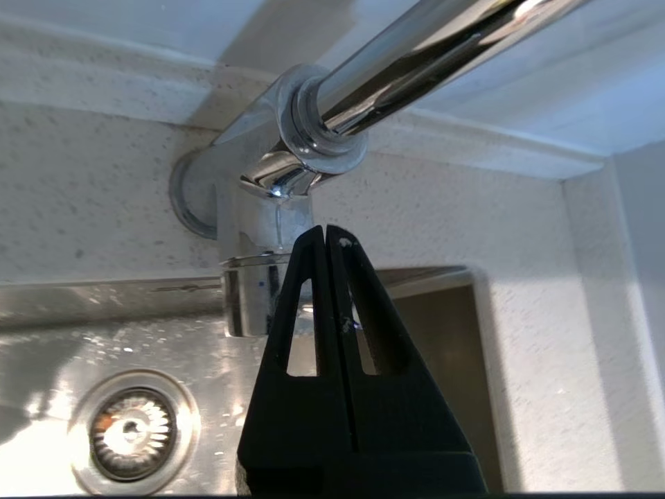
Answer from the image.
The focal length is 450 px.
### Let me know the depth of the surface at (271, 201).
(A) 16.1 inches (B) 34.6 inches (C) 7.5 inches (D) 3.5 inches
(C)

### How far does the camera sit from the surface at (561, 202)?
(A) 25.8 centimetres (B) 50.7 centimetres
(B)

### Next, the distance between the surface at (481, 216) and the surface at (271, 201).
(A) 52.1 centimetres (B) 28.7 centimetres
(B)

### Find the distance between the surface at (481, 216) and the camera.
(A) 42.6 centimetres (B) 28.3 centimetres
(A)

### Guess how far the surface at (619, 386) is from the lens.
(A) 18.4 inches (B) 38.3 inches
(A)

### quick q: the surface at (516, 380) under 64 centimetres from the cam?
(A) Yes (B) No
(A)

